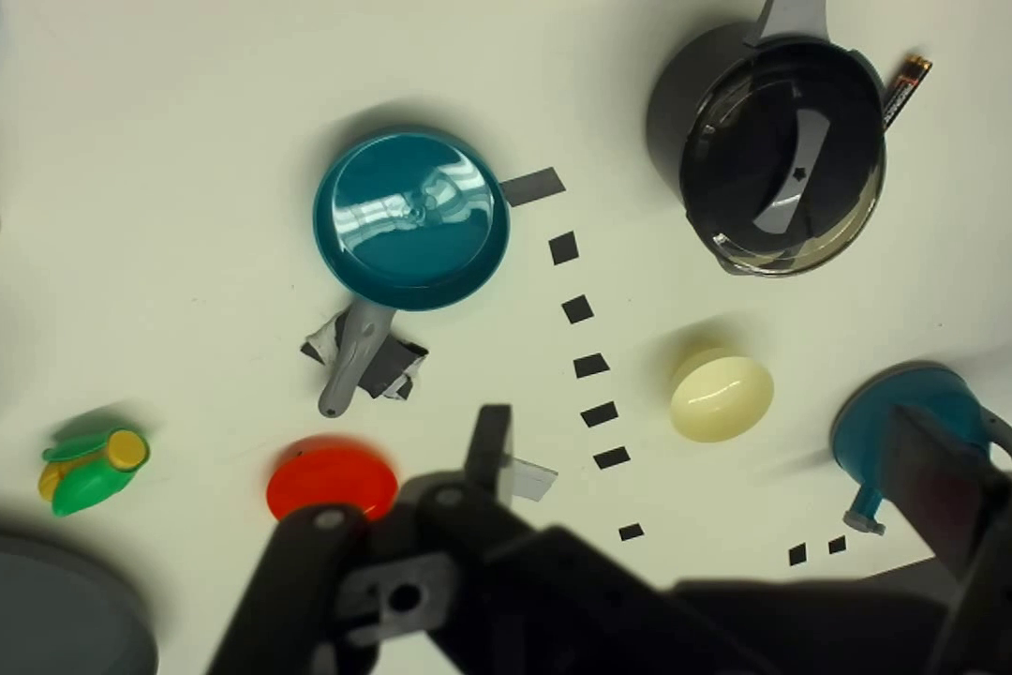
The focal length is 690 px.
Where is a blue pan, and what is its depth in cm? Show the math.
Pixel: (410, 209)
Edges: (317, 194), (423, 309)
Size in the image = √((423 - 317)² + (309 - 194)²) = 156 px
Actual size ≈ 9.4 cm
Distance from the camera = focal length × actual size / size in the image = 690 × 9.4 / 156 = 41.6 cm
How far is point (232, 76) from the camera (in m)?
0.368
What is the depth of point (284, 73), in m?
0.372
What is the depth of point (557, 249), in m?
0.458
